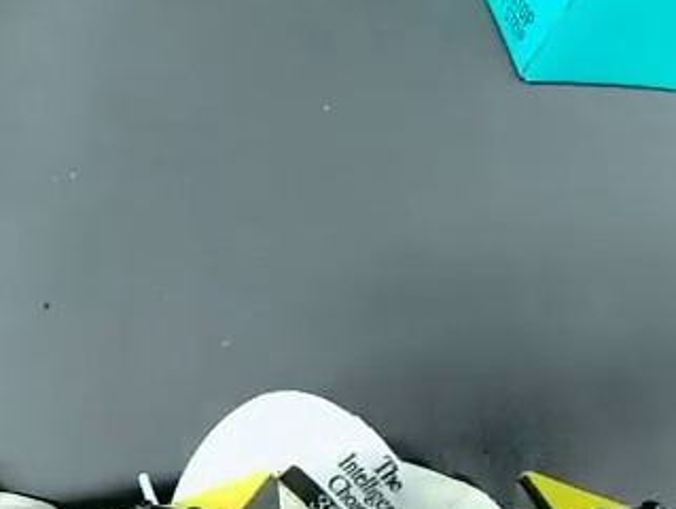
- Looking at this photo, what's the depth of the surface at (621, 183)?
- 0.193 m
- Looking at this photo, what's the depth of the surface at (378, 317)?
- 0.181 m
- Looking at this photo, what's the depth of the surface at (607, 3)?
- 0.139 m
